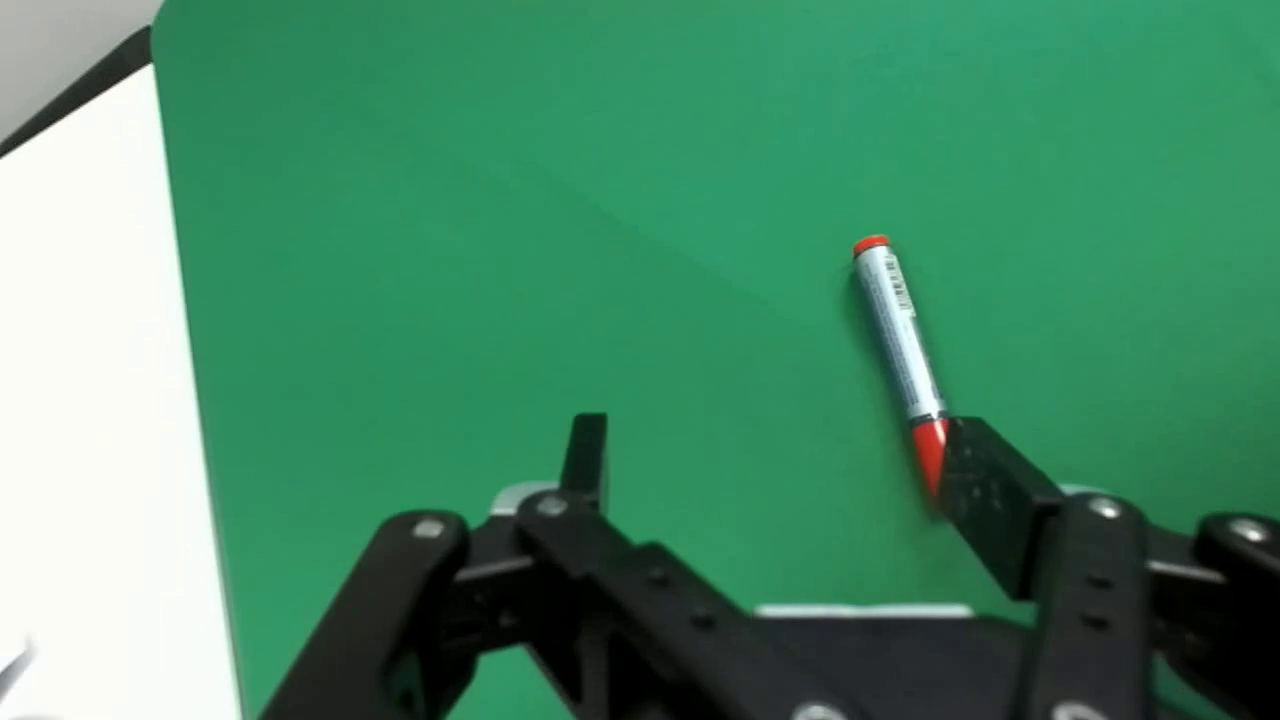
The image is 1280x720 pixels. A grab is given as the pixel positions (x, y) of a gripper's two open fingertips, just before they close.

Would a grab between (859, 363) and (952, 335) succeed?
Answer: Yes

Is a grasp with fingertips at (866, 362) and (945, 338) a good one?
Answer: Yes

